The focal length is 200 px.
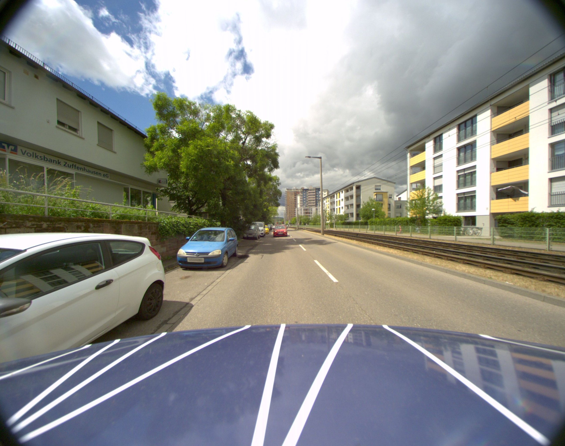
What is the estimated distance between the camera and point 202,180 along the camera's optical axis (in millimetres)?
10343

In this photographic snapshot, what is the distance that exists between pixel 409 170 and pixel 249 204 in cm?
3018

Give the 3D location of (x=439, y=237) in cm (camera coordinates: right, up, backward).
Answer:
(1432, -117, -1826)

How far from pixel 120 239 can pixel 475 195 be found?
3065 cm

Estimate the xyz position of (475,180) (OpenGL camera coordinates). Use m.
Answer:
(20.88, 4.83, -21.55)

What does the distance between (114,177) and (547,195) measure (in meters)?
32.1

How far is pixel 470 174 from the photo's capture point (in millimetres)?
22233

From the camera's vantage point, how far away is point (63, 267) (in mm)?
2241

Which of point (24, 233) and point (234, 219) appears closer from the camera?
point (24, 233)

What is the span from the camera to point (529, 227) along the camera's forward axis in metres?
14.5

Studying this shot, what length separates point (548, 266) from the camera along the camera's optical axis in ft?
24.7

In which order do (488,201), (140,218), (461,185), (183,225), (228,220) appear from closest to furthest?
1. (140,218)
2. (183,225)
3. (228,220)
4. (488,201)
5. (461,185)

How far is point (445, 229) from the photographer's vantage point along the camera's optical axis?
2175 cm

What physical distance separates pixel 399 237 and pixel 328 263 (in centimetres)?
1483

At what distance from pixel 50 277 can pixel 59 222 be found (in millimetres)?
3614

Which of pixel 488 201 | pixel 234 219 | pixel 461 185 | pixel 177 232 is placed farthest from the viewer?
pixel 461 185

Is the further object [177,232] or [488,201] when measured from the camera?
[488,201]

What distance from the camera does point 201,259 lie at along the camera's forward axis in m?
6.60

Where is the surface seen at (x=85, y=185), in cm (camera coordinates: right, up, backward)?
(-1102, 222, -1103)

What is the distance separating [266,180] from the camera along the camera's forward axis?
17289 mm

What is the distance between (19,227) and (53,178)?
29.4 feet

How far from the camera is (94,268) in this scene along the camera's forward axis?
249 cm

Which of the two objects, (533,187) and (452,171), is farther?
(452,171)
